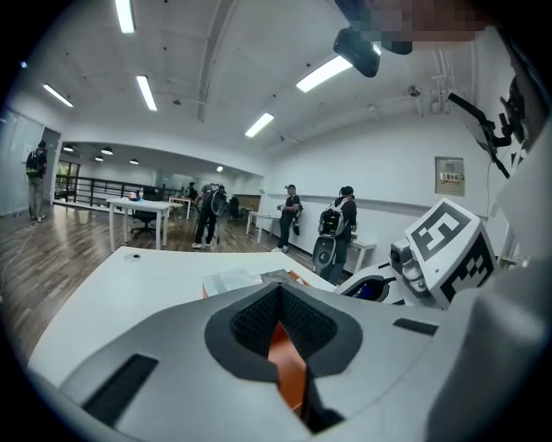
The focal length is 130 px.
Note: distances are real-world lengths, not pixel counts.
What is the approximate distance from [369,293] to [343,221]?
65.08 inches

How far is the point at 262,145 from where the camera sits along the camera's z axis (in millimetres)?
4327

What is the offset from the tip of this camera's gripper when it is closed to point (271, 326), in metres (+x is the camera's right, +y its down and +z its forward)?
(-0.013, 0.031, -0.025)

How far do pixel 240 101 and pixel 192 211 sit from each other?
159.95 inches

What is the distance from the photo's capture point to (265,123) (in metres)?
2.473

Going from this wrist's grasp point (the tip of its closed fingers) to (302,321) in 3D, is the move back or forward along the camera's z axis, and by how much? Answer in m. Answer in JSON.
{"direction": "back", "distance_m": 0.037}

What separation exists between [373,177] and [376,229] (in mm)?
897

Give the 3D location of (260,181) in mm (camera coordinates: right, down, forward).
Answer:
(-691, -1462, 4928)

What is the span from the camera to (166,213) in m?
1.793

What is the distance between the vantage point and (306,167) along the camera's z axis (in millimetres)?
3278

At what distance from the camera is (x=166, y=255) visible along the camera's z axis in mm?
402

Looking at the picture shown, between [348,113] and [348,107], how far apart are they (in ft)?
0.409

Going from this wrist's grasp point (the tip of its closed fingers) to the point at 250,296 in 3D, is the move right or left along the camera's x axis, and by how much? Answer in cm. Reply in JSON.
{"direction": "left", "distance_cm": 2.6}

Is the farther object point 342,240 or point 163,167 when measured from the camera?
point 163,167

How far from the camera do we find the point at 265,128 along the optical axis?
10.881ft

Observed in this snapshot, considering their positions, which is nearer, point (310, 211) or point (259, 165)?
point (310, 211)

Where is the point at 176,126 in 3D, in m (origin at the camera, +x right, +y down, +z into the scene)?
(-2.996, -2.749, 2.786)

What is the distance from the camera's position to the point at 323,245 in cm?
172.0

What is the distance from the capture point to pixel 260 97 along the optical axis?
7.376 ft

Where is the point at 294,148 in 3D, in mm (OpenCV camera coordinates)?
(513, -2199, 3717)

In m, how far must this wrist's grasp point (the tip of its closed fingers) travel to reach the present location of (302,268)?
0.527

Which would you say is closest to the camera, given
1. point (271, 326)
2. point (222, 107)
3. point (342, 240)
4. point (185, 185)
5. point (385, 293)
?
point (271, 326)

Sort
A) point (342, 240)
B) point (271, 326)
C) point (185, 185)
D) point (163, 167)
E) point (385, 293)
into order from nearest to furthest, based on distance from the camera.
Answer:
1. point (271, 326)
2. point (385, 293)
3. point (342, 240)
4. point (163, 167)
5. point (185, 185)

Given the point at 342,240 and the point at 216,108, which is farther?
the point at 216,108

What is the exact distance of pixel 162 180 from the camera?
11.975ft

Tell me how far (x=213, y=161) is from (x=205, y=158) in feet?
0.878

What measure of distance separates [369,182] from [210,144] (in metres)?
4.383
